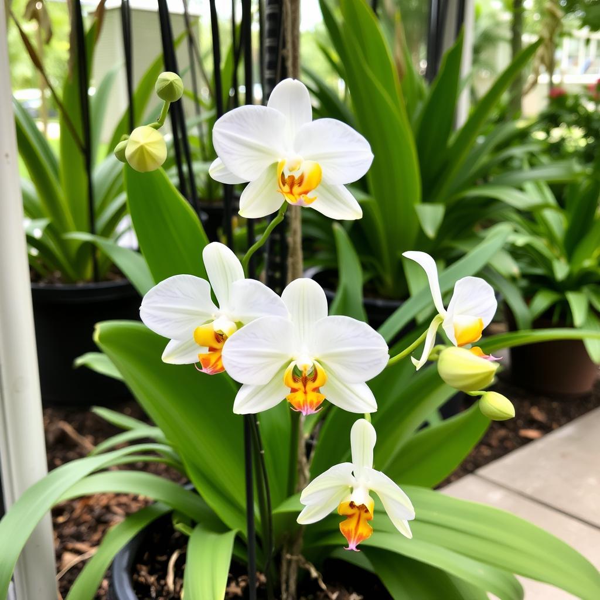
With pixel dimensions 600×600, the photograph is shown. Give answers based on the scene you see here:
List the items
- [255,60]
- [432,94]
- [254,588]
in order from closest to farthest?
1. [254,588]
2. [432,94]
3. [255,60]

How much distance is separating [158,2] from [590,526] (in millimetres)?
1152

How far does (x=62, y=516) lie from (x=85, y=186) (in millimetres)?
843

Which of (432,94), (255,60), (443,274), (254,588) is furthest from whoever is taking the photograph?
(255,60)

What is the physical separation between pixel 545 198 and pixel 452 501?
144cm

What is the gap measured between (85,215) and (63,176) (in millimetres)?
115

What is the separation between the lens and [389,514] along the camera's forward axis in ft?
1.66

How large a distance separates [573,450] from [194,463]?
108 centimetres

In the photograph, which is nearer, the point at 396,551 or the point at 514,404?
the point at 396,551

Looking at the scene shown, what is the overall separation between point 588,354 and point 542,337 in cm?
106

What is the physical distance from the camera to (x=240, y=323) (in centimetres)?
47

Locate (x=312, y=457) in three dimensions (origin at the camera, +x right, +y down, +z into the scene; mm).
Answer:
(17, 220, 858)

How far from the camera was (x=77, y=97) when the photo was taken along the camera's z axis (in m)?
1.56

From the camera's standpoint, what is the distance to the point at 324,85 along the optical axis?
1627 mm

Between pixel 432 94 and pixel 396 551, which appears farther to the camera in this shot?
pixel 432 94

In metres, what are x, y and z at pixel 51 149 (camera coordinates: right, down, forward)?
(-0.69, -0.42, 1.71)

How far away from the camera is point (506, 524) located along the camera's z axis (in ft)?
2.27

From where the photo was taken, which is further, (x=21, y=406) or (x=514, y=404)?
(x=514, y=404)

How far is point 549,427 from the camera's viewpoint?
161cm

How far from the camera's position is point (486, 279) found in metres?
1.47

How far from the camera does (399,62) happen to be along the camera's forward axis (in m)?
1.78

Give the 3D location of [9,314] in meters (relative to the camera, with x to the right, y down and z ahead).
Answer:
(-0.32, 0.02, 0.69)

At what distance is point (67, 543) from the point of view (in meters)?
1.12
